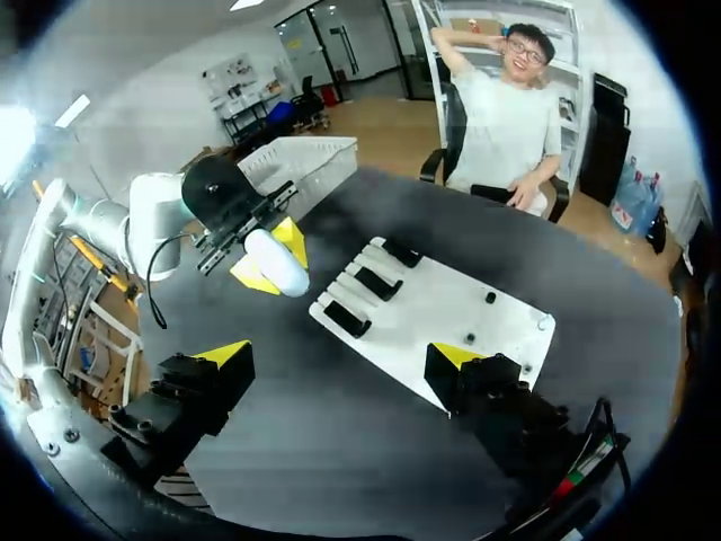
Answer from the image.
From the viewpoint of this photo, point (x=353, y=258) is 37 centimeters away.
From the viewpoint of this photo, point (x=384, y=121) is 274 centimeters away.
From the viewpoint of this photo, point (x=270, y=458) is 21 centimeters away.
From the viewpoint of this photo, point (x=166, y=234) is 29 centimeters away.
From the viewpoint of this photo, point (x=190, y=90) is 263 centimeters away.
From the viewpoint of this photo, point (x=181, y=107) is 268 centimeters away.
